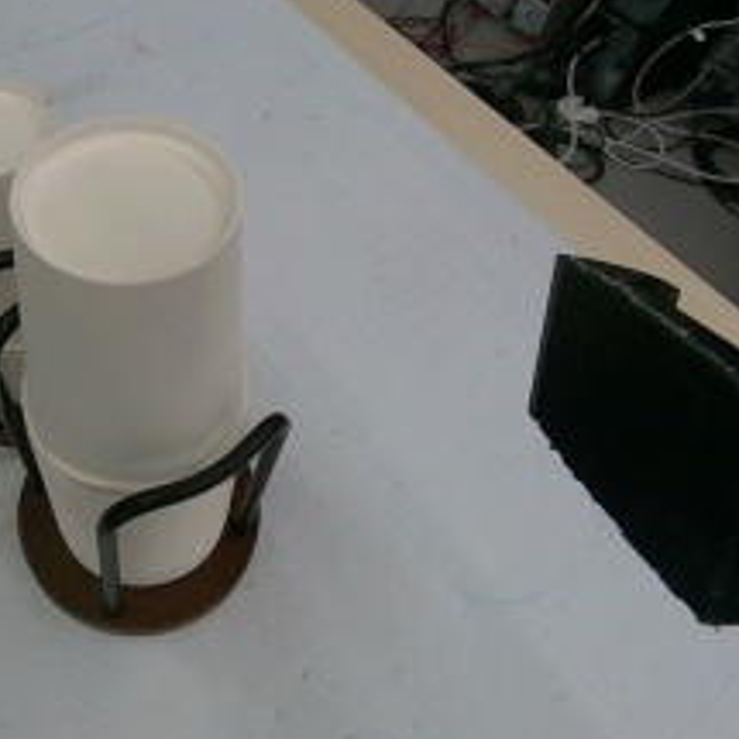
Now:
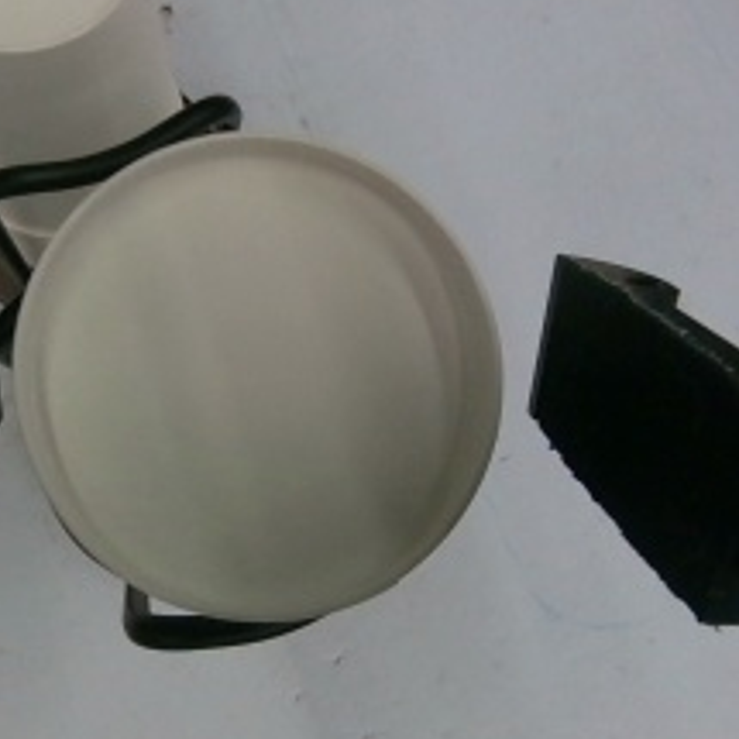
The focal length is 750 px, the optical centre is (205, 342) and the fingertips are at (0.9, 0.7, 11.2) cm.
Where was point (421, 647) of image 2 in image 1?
[373, 648]
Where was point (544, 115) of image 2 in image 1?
[360, 250]
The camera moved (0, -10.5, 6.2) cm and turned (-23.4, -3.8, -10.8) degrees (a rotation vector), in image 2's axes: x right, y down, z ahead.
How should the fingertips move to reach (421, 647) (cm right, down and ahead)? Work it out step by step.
In image 1: (373, 648)
Lens distortion: small
Without the rotation = (373, 648) rotated by (23.4, 3.8, 10.8) degrees = (382, 358)
Parallax in y = 358 − 647 = -289 px
Pixels from centre = 358 − 342 = 16 px
Depth = (focal length × move down − pixels from centre × move ahead) ÷ parallax = (750 × (-10.5) − 16 × 6.2) ÷ (-289) = (-7875 − 99.2) ÷ (-289) = -7974.2 ÷ (-289) = 27.6 cm
Right of the camera = (x − centre x) × depth ÷ focal length = (421 − 205) × 27.6 ÷ 750 = 7.9 cm
Down from the camera = (y − centre y) × depth ÷ focal length = (647 − 342) × 27.6 ÷ 750 = 11.2 cm
Offset = (right, down, depth) − fingertips = (7.9, 11.2, 27.6) − (0.9, 0.7, 11.2) = (7.0, 10.5, 16.4) cm
Between the fingers? no
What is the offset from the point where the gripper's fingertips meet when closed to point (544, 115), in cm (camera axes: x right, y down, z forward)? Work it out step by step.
In image 1: (360, 250)
Lens distortion: small
Without the rotation = (360, 250) rotated by (23.4, 3.8, 10.8) degrees = (488, -57)
Parallax in y = -57 − 115 = -172 px
Pixels from centre = -57 − 342 = -399 px
Depth = (focal length × move down − pixels from centre × move ahead) ÷ parallax = (750 × (-10.5) − (-399) × 6.2) ÷ (-172) = (-7875 − (-2473.8)) ÷ (-172) = -5401.2 ÷ (-172) = 31.4 cm
Right of the camera ≈ 14.4 cm
Down from the camera ≈ -9.6 cm
Offset = (right, down, depth) − fingertips = (14.4, -9.6, 31.4) − (0.9, 0.7, 11.2) = (13.5, -10.3, 20.2) cm
Between the fingers? no
